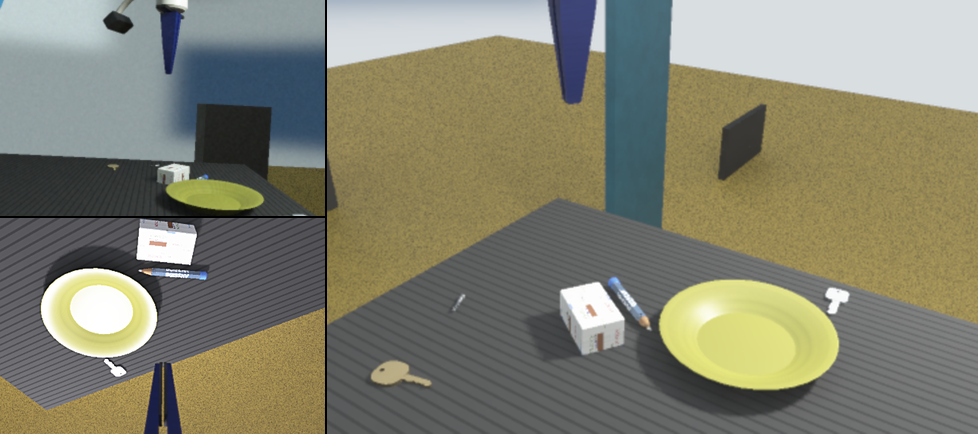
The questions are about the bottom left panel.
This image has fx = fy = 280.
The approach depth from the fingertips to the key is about 205 mm.
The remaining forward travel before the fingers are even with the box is 186 mm.
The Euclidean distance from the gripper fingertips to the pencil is 215 mm.
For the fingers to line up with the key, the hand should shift 79 mm left.
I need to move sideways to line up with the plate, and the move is 90 mm left.
